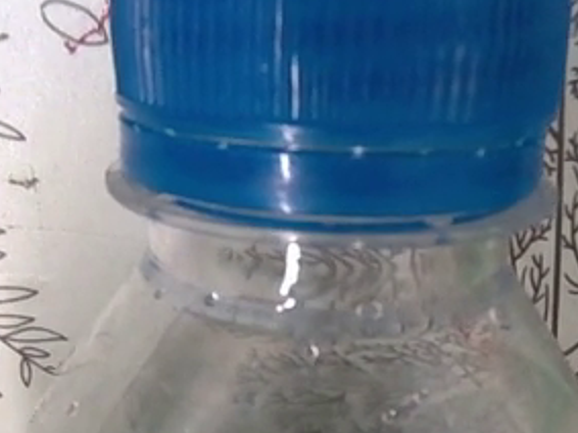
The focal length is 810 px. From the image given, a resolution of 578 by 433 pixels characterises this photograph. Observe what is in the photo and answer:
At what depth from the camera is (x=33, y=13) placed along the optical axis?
0.291 ft

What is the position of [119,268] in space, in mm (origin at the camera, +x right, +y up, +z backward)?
(-20, -6, -97)

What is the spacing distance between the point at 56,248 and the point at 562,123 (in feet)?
0.201

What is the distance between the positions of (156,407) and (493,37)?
4.1 centimetres

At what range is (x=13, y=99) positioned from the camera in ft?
0.299

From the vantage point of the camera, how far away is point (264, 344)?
7.0cm

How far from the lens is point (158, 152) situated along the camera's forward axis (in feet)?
0.209

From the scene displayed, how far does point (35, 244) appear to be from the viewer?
0.096 m

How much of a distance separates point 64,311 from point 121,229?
13 millimetres

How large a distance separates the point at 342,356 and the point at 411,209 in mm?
16

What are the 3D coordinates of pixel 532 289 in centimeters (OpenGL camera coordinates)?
(3.0, -0.9, -10.0)

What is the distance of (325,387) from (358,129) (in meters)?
0.023

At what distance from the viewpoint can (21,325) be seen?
0.323 ft

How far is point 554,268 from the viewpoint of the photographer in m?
0.099

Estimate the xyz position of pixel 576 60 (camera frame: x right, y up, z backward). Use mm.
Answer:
(33, 18, -92)

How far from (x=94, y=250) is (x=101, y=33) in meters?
0.025

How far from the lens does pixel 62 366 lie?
0.325 feet

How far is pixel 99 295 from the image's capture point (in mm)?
98
